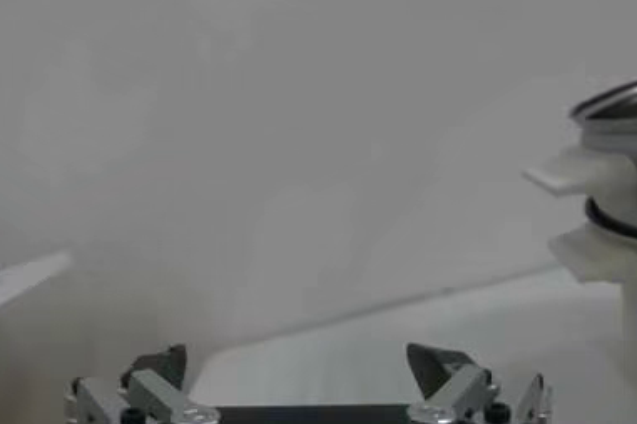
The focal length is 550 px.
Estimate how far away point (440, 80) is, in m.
0.662
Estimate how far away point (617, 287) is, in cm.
58.3
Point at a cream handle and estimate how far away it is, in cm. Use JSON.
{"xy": [582, 172], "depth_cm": 32.8}
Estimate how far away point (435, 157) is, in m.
0.684
